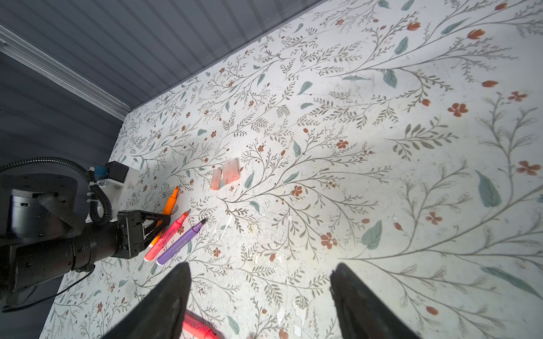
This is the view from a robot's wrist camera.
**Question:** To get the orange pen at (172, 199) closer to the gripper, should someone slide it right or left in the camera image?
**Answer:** right

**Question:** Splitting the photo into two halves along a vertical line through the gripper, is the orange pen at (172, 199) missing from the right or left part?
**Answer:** right

